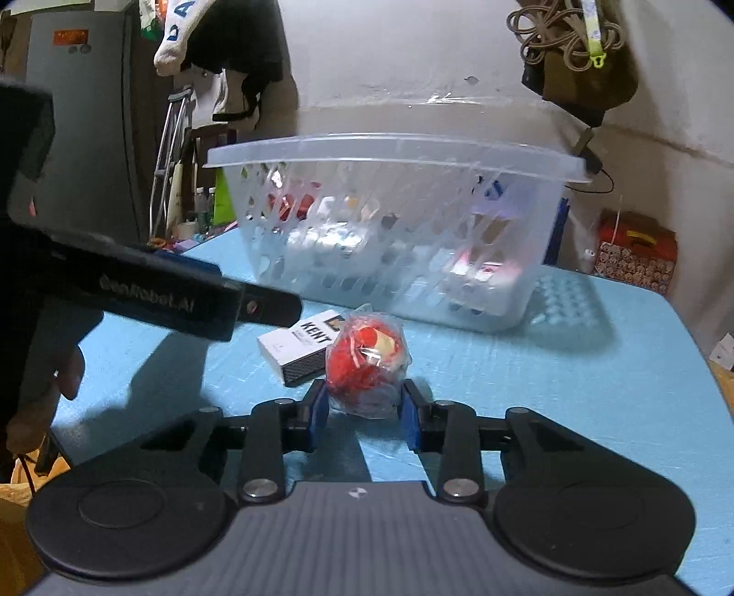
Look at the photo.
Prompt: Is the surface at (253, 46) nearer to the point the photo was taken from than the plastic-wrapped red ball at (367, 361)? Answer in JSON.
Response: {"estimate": false}

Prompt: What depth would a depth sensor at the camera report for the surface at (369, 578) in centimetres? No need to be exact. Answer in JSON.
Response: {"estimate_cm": 4}

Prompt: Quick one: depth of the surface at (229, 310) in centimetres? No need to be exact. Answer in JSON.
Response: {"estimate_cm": 13}

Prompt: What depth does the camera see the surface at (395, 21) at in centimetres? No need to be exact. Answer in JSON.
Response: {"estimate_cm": 78}

